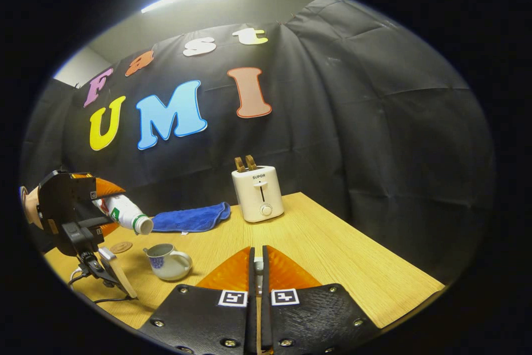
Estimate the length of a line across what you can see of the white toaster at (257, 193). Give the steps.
True size ≈ 12.4 cm
Edge pixels: (237, 198), (279, 189)
Apparent size = √((279 − 237)² + (198 − 189)²) = 43 px
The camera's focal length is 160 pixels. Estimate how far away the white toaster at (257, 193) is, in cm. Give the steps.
Distance = focal length × true size ÷ apparent size = 160 × 12.4 ÷ 43 = 46.1 cm
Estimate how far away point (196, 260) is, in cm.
28.0
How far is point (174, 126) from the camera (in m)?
0.62
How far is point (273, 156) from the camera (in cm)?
70.6
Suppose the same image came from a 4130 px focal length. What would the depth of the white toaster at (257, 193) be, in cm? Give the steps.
Distance = focal length × true size ÷ apparent size = 4130 × 12.4 ÷ 43 = 1191.0 cm
